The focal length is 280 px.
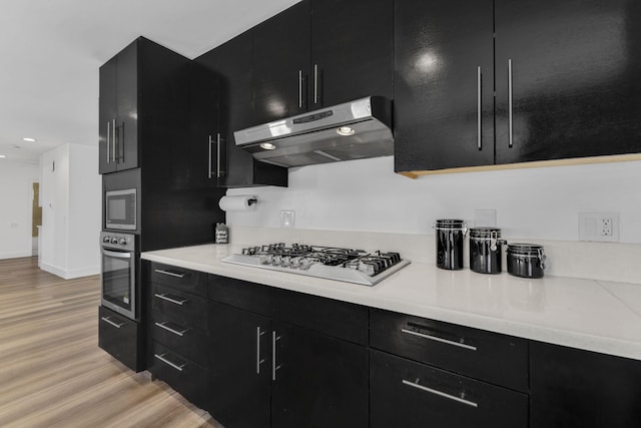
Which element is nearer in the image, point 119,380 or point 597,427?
point 597,427

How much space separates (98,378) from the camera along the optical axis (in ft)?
6.48

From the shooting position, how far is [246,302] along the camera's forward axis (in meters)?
1.30

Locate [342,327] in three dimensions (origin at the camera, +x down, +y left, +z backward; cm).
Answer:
(41, -8, -102)

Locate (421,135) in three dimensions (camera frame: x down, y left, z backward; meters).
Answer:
(-0.33, -0.42, -1.20)

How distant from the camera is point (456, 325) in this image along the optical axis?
819 millimetres

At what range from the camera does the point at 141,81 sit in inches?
74.7

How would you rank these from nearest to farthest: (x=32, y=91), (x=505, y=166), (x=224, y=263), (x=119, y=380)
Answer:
(x=505, y=166), (x=224, y=263), (x=119, y=380), (x=32, y=91)

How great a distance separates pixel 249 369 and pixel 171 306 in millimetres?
697

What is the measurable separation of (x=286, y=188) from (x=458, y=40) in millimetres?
1327

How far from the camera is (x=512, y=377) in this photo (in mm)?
742

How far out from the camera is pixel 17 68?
2.45 meters

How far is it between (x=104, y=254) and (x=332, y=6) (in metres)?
2.31

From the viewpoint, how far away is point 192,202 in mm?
2188

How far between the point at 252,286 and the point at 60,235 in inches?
226

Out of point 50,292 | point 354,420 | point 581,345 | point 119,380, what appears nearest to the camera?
point 581,345

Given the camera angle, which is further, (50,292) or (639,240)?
(50,292)

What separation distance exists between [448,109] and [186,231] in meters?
1.90

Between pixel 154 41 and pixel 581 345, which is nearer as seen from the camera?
pixel 581 345

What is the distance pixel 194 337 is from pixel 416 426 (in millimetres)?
1190

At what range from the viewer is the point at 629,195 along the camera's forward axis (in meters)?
1.08

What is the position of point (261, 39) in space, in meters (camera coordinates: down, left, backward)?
(-1.08, 0.36, -1.76)

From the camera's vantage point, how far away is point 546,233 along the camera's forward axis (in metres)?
1.23
